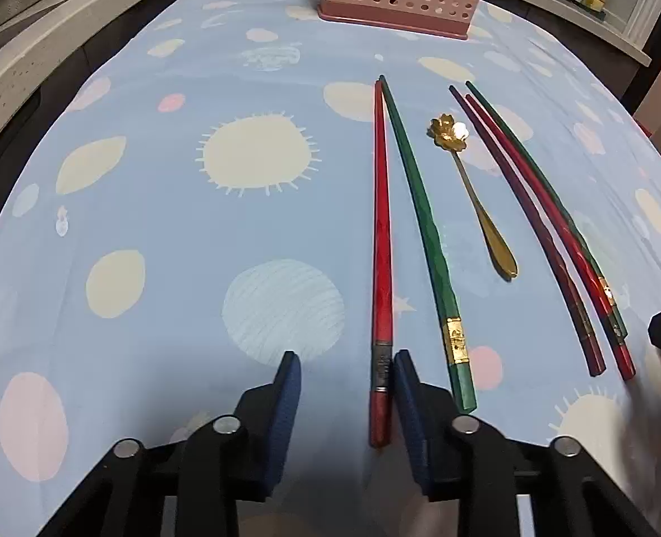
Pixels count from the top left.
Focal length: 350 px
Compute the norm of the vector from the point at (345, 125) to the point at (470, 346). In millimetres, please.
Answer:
About 146 millimeters.
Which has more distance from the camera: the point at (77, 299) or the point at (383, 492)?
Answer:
The point at (77, 299).
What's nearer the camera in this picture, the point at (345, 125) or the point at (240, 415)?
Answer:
The point at (240, 415).
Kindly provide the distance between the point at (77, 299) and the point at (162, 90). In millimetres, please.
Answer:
About 163 millimeters.
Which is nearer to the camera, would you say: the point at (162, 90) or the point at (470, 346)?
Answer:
The point at (470, 346).
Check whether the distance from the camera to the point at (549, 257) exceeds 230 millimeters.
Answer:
Nope.
